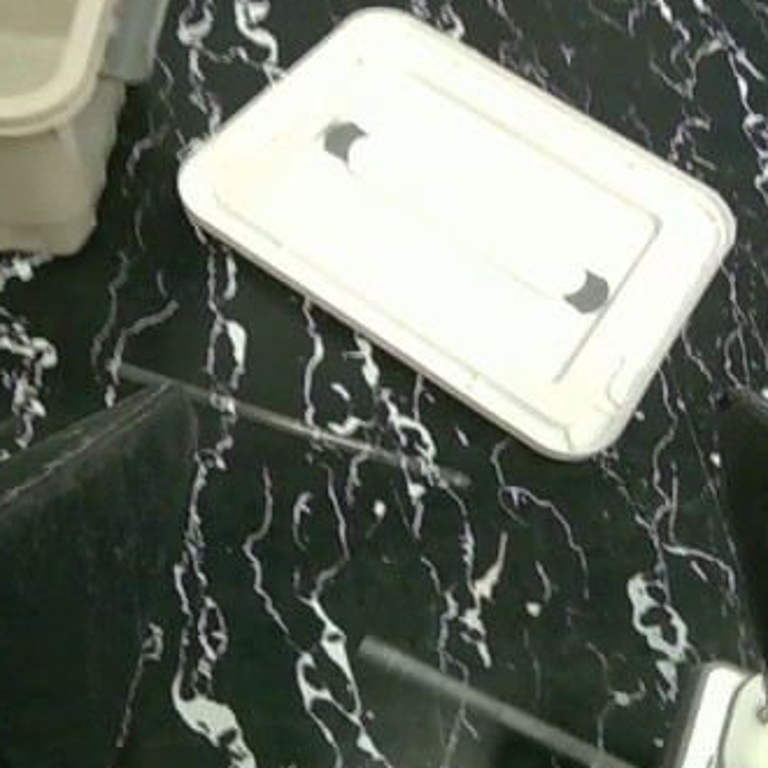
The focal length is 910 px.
Measured from the fingertips, the white lid is 41.0 cm away.
